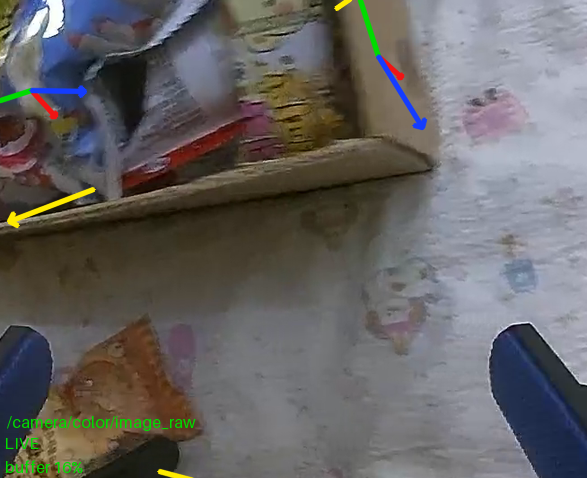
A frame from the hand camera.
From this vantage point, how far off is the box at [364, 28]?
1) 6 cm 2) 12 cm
2
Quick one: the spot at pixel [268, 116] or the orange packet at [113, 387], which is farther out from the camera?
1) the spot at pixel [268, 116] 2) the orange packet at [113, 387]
2
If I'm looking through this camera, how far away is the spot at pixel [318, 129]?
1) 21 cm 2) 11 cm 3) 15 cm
3
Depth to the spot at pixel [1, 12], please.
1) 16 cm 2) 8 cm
1
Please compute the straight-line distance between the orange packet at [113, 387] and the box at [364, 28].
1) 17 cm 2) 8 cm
1
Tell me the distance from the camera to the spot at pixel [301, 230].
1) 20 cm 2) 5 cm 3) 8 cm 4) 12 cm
1
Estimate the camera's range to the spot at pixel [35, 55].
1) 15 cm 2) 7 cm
1
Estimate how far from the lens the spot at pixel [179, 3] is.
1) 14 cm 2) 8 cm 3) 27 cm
1
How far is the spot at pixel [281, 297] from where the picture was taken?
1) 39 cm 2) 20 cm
2
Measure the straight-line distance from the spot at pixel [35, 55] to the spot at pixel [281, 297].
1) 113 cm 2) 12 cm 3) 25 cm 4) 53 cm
2
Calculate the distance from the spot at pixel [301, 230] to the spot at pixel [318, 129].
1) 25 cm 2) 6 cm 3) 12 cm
2
